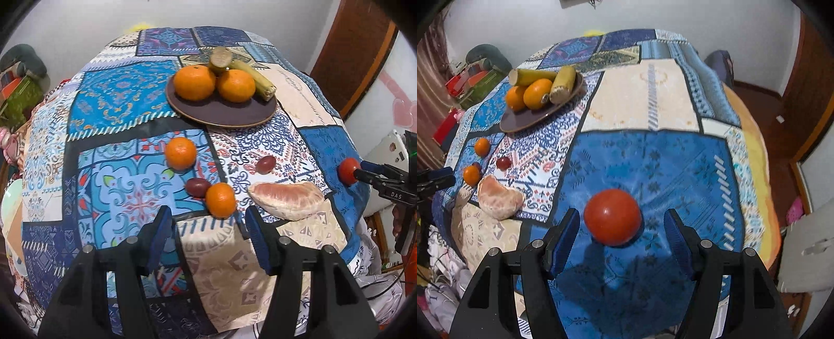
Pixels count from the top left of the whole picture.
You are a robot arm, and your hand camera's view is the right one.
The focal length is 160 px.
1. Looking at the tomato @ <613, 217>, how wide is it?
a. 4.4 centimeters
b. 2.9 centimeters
a
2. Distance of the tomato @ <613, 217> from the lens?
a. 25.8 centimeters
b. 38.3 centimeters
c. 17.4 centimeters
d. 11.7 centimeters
d
